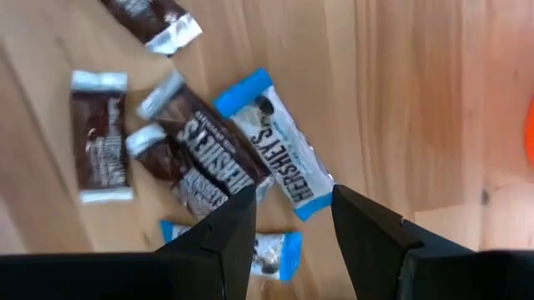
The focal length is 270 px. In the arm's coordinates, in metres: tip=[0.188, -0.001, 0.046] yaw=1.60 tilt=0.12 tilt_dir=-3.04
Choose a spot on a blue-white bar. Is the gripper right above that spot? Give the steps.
Blue-white bar: at (280, 157)
Going straight down, the gripper lands at: (289, 157)
Offset right in the image ≈ -0.006 m
Offset up in the image ≈ 0.000 m
Image right, in the arm's axes = (cos(yaw), sin(yaw)) = (cos(1.60), sin(1.60)) = (-0.029, 1.000)
Image up, in the arm's axes = (-sin(yaw), cos(yaw)) = (-1.000, -0.029)
Move = offset right · image right + offset up · image up = -0.006 · (-0.029, 1.000) + 0.000 · (-1.000, -0.029) = (0.000, -0.006) m
Goal = tip + move = (0.188, -0.001) + (0.000, -0.006) = (0.188, -0.007) m
Length of the move = √(0.000² + (-0.006)²) = 0.006 m
Lined up (within 0.02 m)? 0.006 < 0.02, so yes
